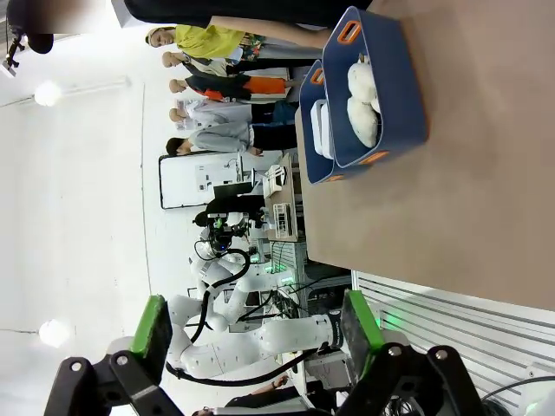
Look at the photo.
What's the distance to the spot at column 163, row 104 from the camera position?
Roughly 17.5 ft
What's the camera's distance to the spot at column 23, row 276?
Roughly 12.9 ft
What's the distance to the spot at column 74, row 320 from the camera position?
Roughly 13.4 ft
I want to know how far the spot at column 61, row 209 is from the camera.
Roughly 14.3 ft
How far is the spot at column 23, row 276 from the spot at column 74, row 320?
Roughly 3.9 ft
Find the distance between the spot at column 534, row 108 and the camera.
Roughly 0.8 ft
